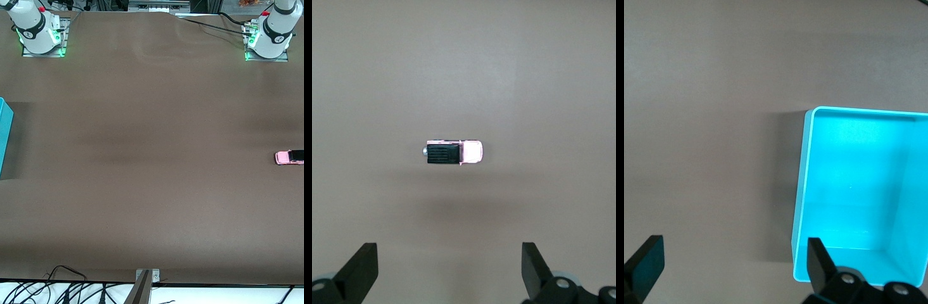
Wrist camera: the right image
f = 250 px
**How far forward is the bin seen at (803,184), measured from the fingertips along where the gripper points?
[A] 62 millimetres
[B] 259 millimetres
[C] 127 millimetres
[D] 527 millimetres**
B

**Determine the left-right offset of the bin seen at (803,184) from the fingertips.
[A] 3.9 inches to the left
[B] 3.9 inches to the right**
B

